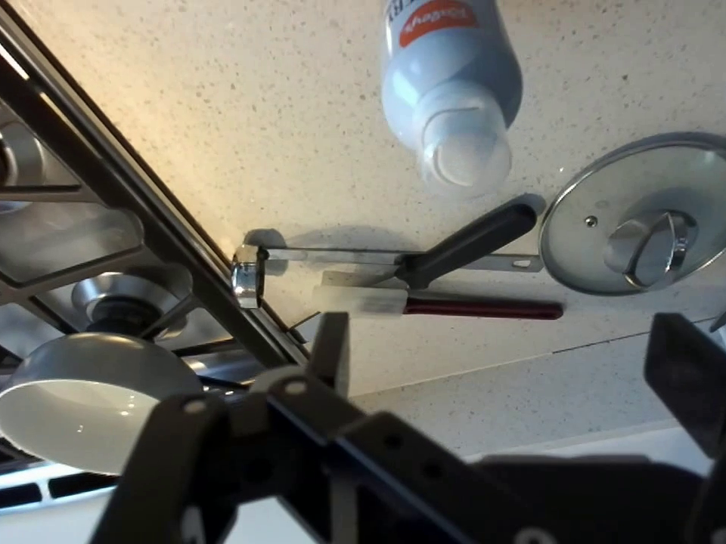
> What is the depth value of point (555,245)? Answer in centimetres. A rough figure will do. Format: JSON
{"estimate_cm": 47}
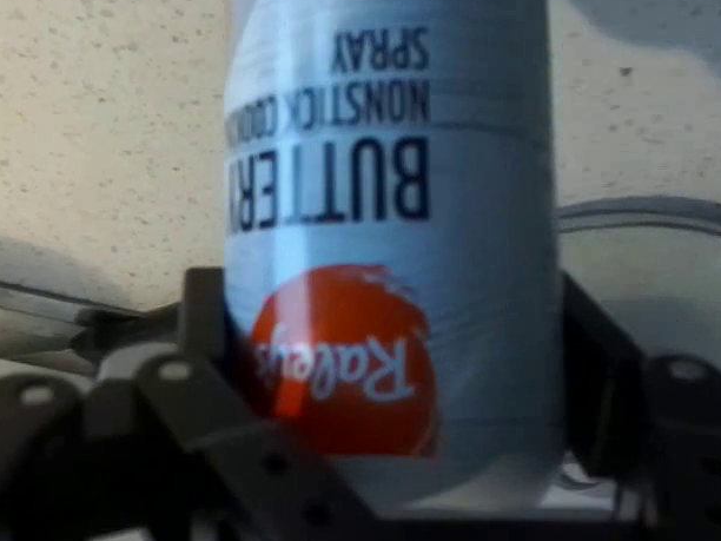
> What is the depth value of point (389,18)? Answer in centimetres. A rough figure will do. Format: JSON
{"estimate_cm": 13}
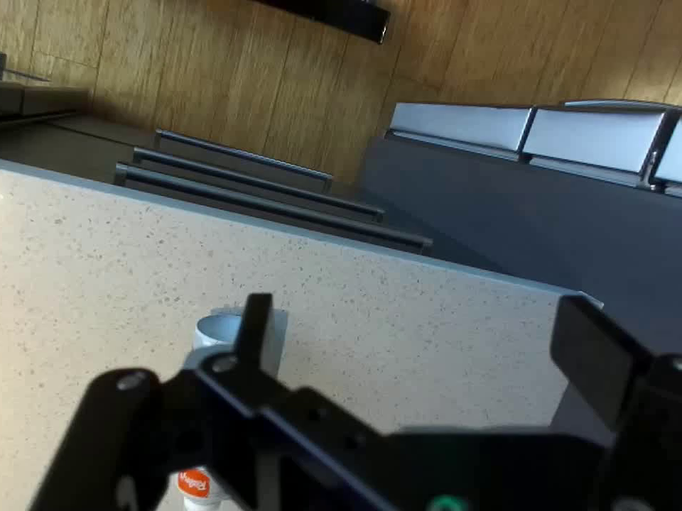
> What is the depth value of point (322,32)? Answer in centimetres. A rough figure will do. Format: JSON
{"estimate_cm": 126}
